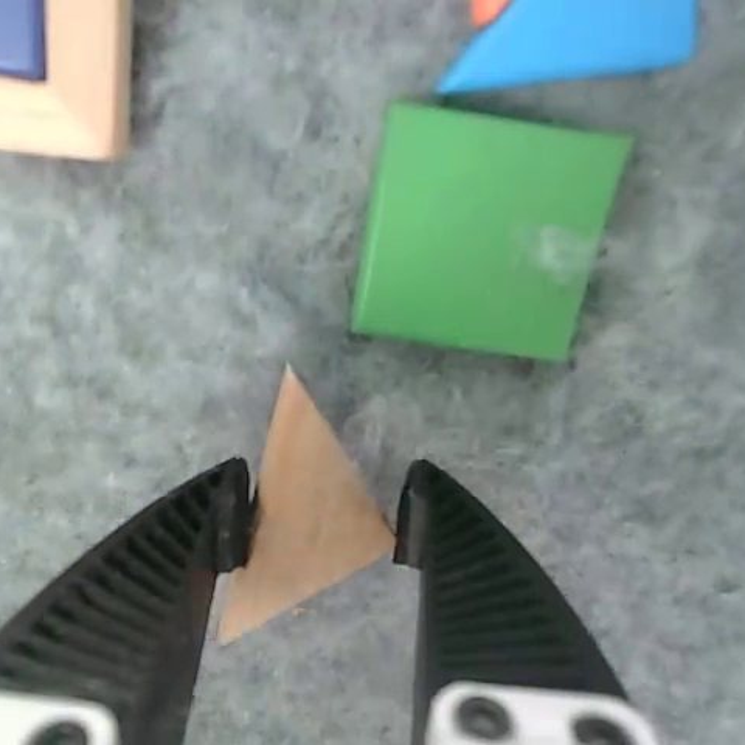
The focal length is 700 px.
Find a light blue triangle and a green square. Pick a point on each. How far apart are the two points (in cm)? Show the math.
Light blue triangle: pixel (545, 39), depth ≈ 9.7 cm
Green square: pixel (489, 208), depth ≈ 10.6 cm
Gap in the image plane ≈ 2.2 cm
Depth gap = 10.6 - 9.7 = 0.9 cm
Distance = √(gap in the image plane² + depth gap²) = √(2.2² + 0.9²) = 2.4 cm
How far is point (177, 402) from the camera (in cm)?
12.7
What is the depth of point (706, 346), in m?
0.123
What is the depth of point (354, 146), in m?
0.110
